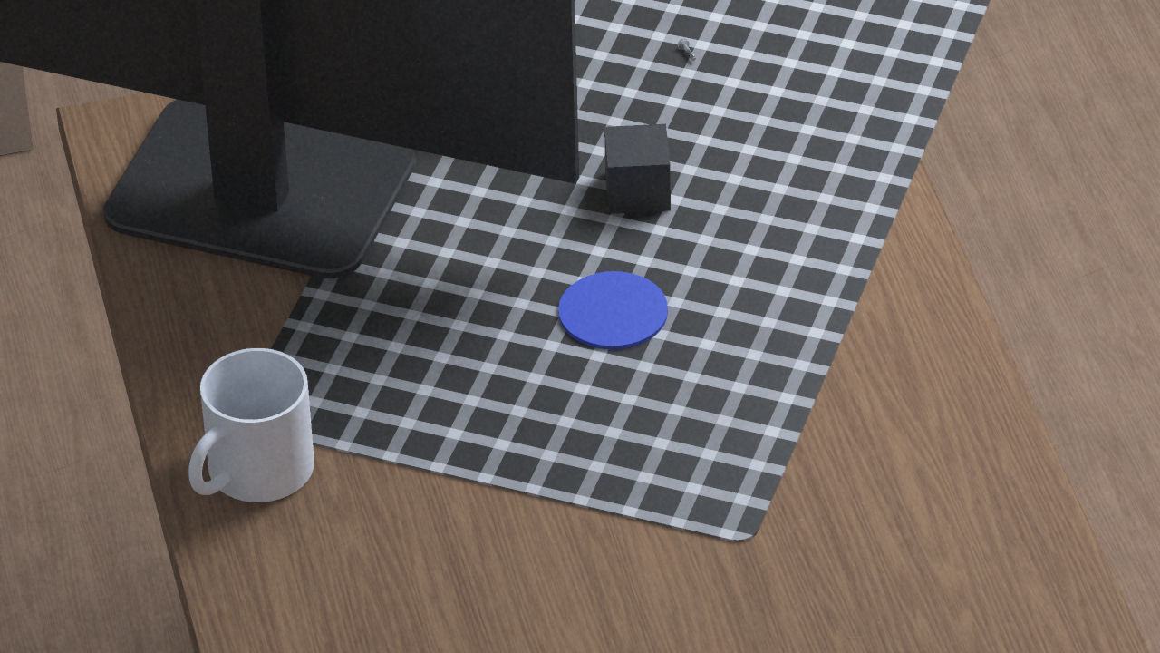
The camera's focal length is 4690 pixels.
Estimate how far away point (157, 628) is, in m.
4.379
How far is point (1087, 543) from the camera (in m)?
3.489
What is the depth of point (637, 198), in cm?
375.4
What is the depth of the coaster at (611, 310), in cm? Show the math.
True span ≈ 8.4 cm
Edges: (559, 310), (667, 310)
Span in pixels = 667 - 559 = 108 px
Distance = focal length * true span / span in pixels = 4690 * 8.4 / 108 = 364.8 cm
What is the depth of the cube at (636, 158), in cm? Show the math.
True span ≈ 6.9 cm
Edges: (635, 125), (640, 211)
Span in pixels = sqrt((640 - 635)^2 + (211 - 125)^2) = 86 px
Distance = focal length * true span / span in pixels = 4690 * 6.9 / 86 = 376.3 cm
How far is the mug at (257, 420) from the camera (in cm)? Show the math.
True span ≈ 11.5 cm
Edges: (246, 501), (267, 349)
Span in pixels = sqrt((267 - 246)^2 + (501 - 349)^2) = 153 px
Distance = focal length * true span / span in pixels = 4690 * 11.5 / 153 = 352.5 cm
